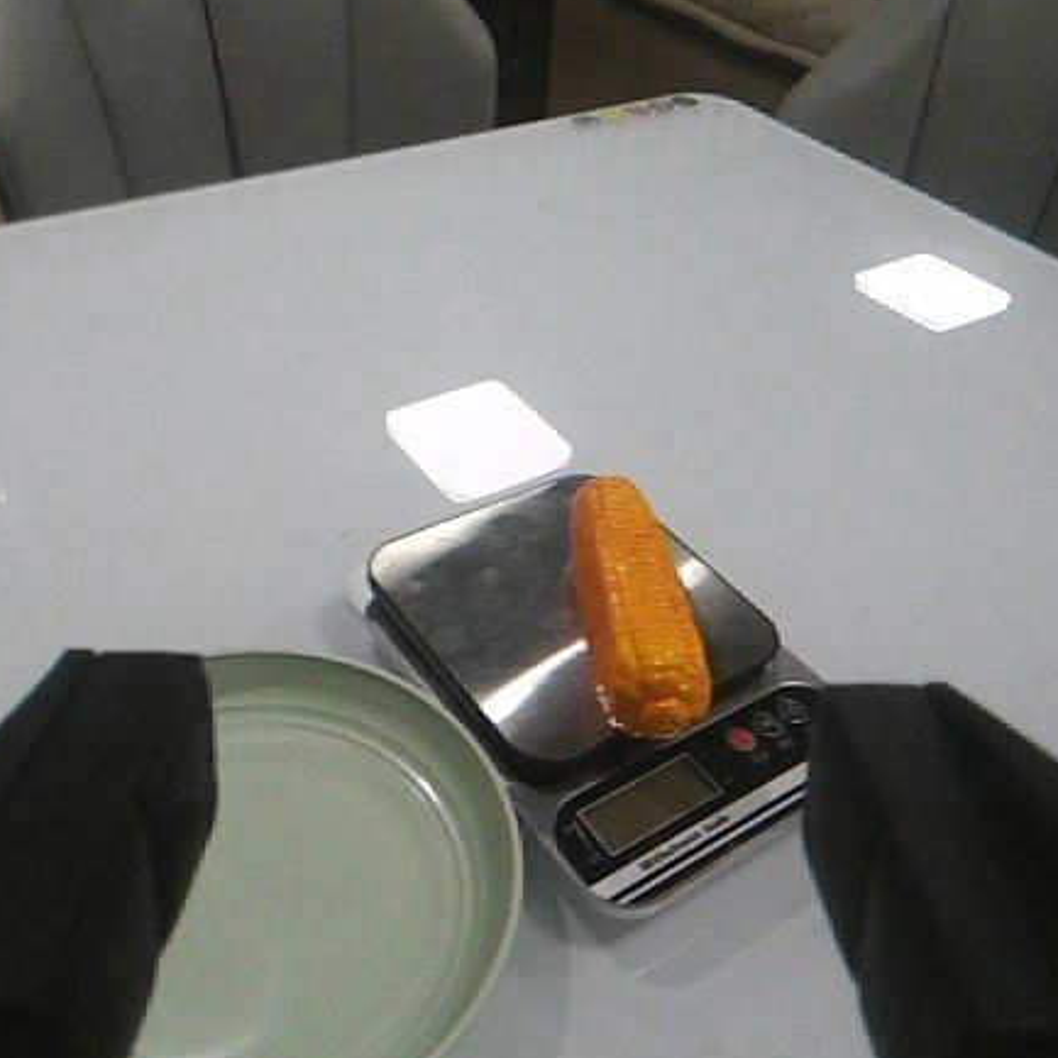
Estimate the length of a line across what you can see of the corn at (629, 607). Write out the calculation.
Real span ≈ 4.1 cm
Opposite edges: (584, 623), (686, 589)
Span in pixels = √((686 - 584)² + (623 - 589)²) = 108 px
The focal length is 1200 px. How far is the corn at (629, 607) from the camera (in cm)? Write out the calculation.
Distance = focal length · real span / span in pixels = 1200 · 4.1 / 108 = 45.6 cm
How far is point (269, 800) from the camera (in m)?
0.45
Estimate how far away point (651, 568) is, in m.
0.47
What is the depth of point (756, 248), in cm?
87.1
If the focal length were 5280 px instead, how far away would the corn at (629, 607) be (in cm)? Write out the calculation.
Distance = focal length · real span / span in pixels = 5280 · 4.1 / 108 = 200.4 cm
